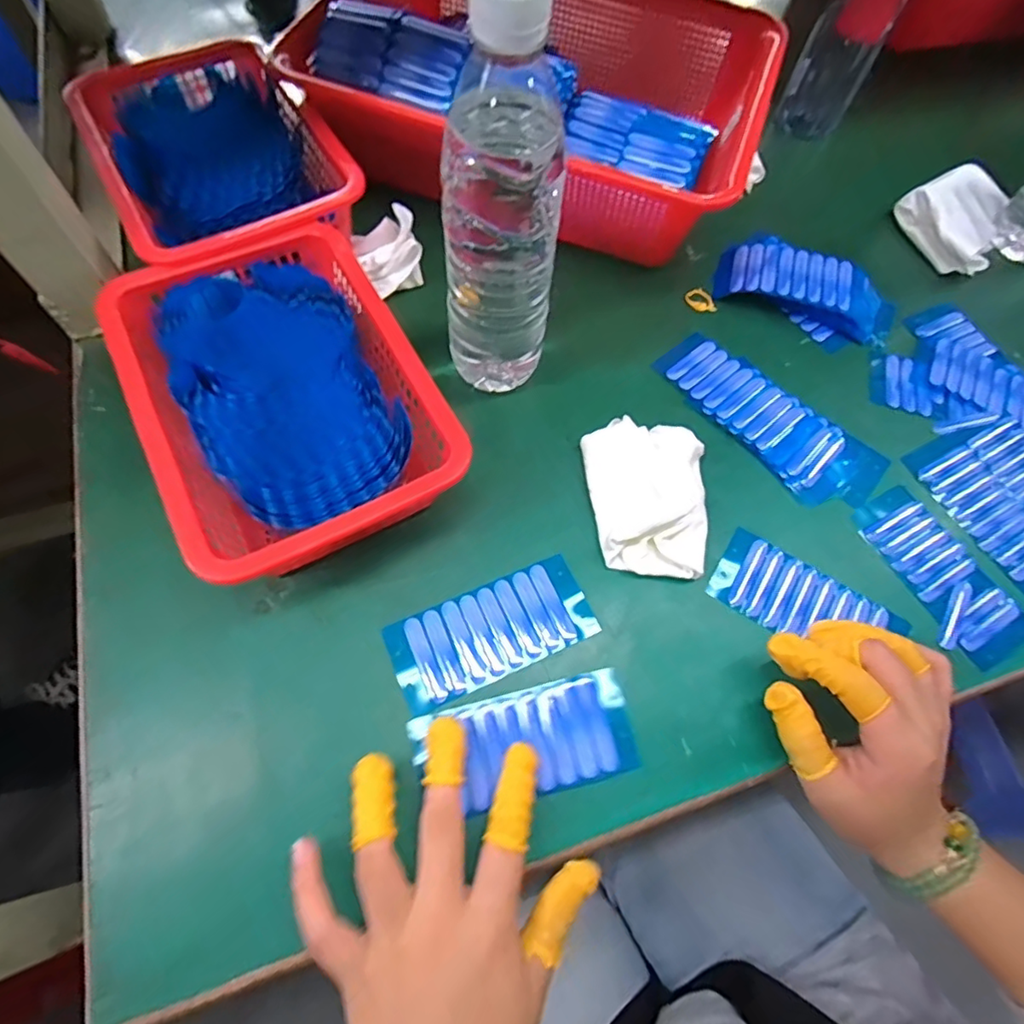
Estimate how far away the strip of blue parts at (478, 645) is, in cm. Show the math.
Opposite edges: (396, 676), (584, 595)
Physical span ≈ 12.2 cm
Span in the image = √((584 − 396)² + (676 − 595)²) = 205 px
Focal length ≈ 570 px
Depth = focal length × physical span ÷ span in the image = 570 × 12.2 ÷ 205 = 33.9 cm
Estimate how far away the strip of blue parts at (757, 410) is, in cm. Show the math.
Opposite edges: (662, 355), (867, 498)
Physical span ≈ 18.0 cm
Span in the image = √((867 − 662)² + (498 − 355)²) = 250 px
Depth = focal length × physical span ÷ span in the image = 570 × 18.0 ÷ 250 = 41.0 cm
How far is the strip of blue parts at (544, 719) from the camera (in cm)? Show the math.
Opposite edges: (416, 768), (627, 711)
Physical span ≈ 11.9 cm
Span in the image = √((627 − 416)² + (768 − 711)²) = 219 px
Depth = focal length × physical span ÷ span in the image = 570 × 11.9 ÷ 219 = 31.0 cm
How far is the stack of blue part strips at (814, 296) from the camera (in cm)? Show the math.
Opposite edges: (718, 261), (894, 315)
Physical span ≈ 14.8 cm
Span in the image = √((894 − 718)² + (315 − 261)²) = 184 px
Depth = focal length × physical span ÷ span in the image = 570 × 14.8 ÷ 184 = 45.8 cm
